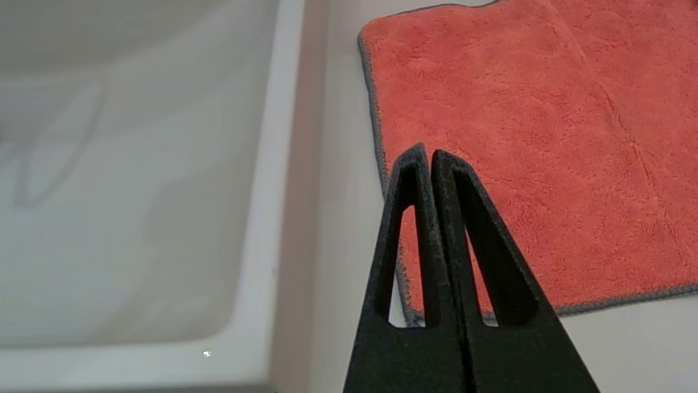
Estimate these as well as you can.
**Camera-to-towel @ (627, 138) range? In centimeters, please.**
27.5

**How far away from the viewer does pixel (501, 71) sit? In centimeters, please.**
30.3

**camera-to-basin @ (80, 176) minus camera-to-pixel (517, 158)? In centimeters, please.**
9.0

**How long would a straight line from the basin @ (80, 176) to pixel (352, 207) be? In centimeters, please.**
20.1

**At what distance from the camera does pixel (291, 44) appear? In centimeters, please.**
26.9

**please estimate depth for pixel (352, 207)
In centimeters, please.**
28.1

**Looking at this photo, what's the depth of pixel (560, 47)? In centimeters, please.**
30.8

